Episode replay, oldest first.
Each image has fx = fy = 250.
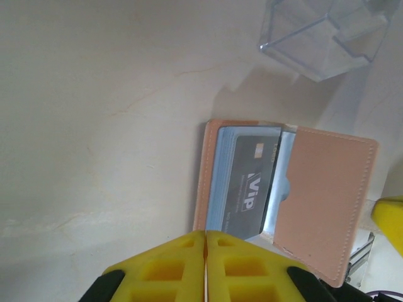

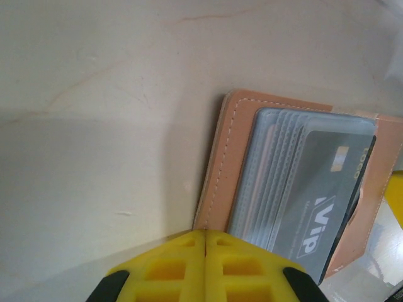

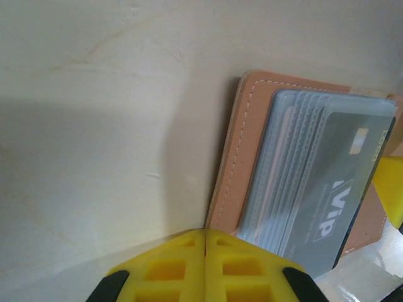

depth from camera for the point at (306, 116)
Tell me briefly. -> Around 3.2 inches.
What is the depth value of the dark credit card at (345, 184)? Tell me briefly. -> 4.2 inches from the camera.
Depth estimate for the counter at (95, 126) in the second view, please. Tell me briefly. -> Maybe 2.4 inches.
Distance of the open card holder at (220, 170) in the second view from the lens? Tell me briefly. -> Close to 3.1 inches.
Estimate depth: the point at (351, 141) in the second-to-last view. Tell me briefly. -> The camera is 3.9 inches from the point at (351, 141) in the second-to-last view.
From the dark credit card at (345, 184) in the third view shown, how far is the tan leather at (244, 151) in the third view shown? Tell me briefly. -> ~2.3 inches
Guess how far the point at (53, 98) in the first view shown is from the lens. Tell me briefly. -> Its depth is about 4.0 inches.
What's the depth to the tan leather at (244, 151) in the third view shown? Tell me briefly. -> 3.2 inches from the camera.
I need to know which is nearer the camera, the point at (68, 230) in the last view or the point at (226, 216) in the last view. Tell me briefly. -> The point at (68, 230) in the last view, by the look of it.
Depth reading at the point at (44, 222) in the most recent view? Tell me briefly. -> It's about 2.4 inches away.
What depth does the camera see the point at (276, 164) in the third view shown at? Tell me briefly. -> It's 3.3 inches away.
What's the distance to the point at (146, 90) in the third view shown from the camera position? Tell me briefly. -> Its depth is about 2.5 inches.
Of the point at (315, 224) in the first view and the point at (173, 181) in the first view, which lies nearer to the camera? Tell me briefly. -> The point at (173, 181) in the first view is the nearer one.
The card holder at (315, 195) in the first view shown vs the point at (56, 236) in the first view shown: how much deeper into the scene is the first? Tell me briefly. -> by 2.4 inches
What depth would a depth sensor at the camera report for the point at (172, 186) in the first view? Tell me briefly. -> Around 6.1 inches.
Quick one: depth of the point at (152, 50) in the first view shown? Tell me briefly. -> The point at (152, 50) in the first view shown sits about 5.0 inches away.
